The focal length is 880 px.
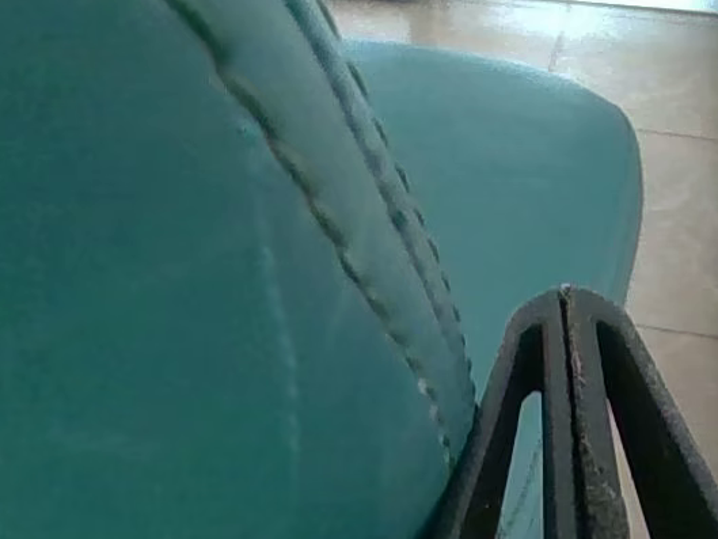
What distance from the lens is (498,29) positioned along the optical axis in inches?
79.92

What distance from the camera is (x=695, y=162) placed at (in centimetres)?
150.2

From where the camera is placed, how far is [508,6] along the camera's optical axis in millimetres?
2139

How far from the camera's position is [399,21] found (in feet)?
6.798

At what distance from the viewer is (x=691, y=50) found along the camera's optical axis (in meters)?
1.882

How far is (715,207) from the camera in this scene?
138.2 centimetres

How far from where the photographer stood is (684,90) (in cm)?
172.8

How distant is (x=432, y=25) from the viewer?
2.055 meters

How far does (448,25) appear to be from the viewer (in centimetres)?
205.2

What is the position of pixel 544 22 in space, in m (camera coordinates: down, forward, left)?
(-0.571, 2.050, -0.442)
